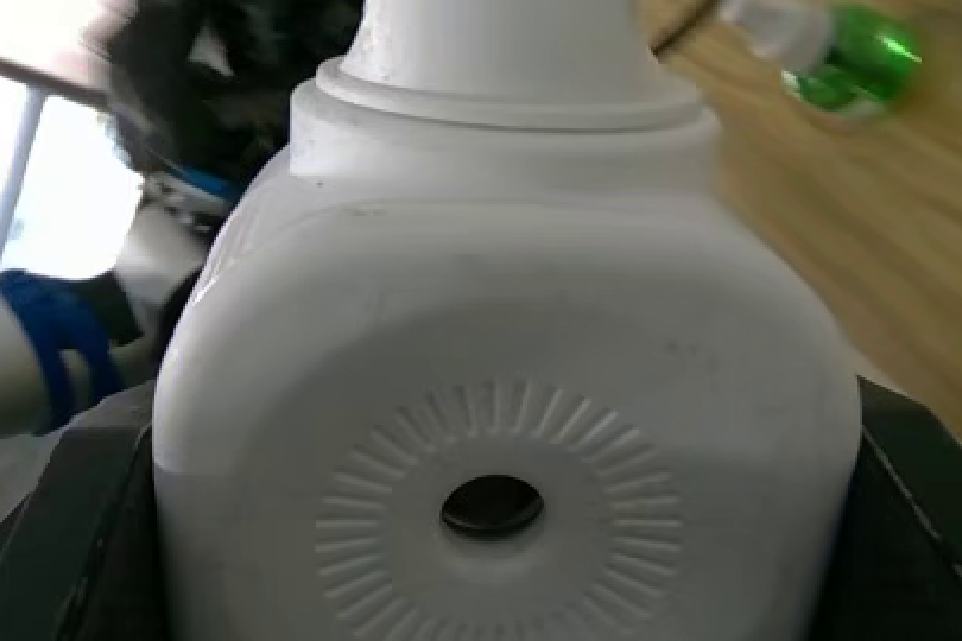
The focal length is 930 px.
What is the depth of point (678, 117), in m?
0.074
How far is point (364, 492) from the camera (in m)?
0.075
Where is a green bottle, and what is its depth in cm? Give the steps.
Pixel: (849, 60)
Endpoints: (793, 90), (836, 5)
Apparent size = sqrt((836 - 793)^2 + (90 - 5)^2) = 95 px
Real size ≈ 3.5 cm
Distance = focal length * real size / apparent size = 930 * 3.5 / 95 = 34.3 cm
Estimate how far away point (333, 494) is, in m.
0.074
